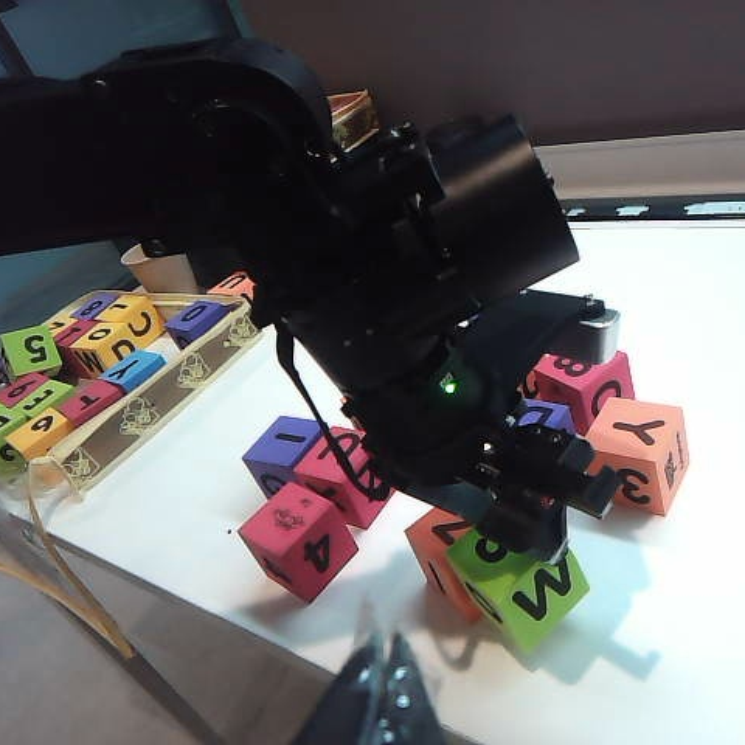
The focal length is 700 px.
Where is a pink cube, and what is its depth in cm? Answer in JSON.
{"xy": [297, 536], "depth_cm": 46.1}
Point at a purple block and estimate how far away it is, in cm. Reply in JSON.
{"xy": [204, 314], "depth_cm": 78.6}
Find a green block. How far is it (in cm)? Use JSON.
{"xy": [28, 349], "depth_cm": 80.9}
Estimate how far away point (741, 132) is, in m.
0.75
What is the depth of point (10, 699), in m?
1.43
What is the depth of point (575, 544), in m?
0.46
